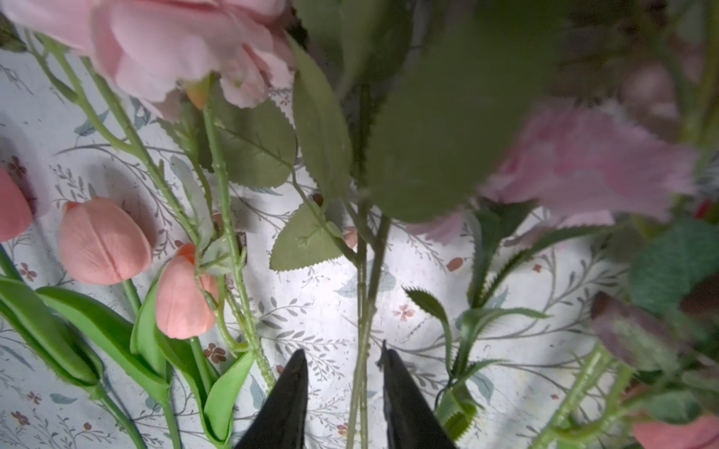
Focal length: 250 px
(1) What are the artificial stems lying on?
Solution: They are lying on a white surface with a floral and leaf pattern.
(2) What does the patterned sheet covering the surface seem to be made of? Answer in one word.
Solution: Fabric
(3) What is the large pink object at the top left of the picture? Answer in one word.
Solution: Flower
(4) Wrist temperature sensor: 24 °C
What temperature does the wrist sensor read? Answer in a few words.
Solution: 24 °C
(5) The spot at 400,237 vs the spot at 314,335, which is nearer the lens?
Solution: The spot at 400,237
